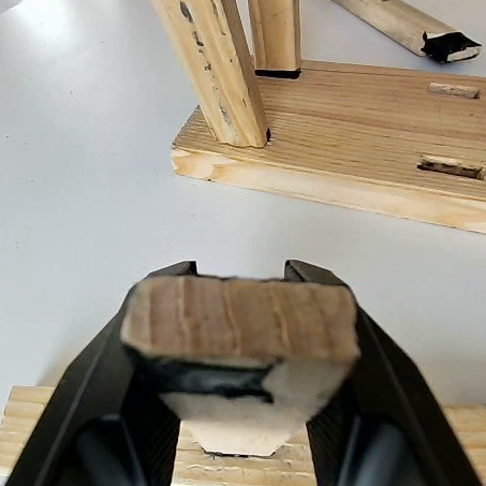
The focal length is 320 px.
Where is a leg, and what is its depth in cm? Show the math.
Position in the image: (224, 99)
Edges: (186, 65), (244, 39)
Apparent size = √((244 − 186)² + (65 − 39)²) = 64 px
True size ≈ 3.4 cm
Depth = focal length × true size ÷ apparent size = 320 × 3.4 ÷ 64 = 17.0 cm
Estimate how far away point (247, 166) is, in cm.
20.5
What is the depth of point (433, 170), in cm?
18.5
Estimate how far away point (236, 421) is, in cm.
7.0
